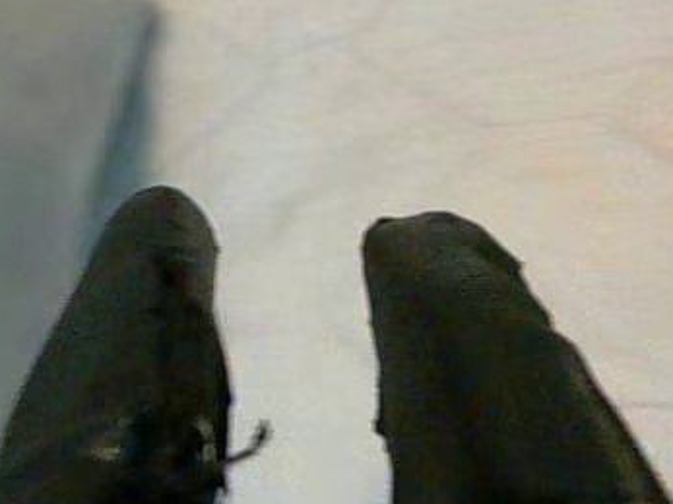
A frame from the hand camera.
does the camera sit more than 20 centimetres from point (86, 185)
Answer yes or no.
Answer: Yes.
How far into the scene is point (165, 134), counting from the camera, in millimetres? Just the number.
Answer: 340
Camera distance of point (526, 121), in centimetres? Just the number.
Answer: 29.2
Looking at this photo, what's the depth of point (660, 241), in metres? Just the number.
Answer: 0.254
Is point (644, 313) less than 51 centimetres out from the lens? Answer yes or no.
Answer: Yes.
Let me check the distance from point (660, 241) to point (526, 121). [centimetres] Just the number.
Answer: 6.4
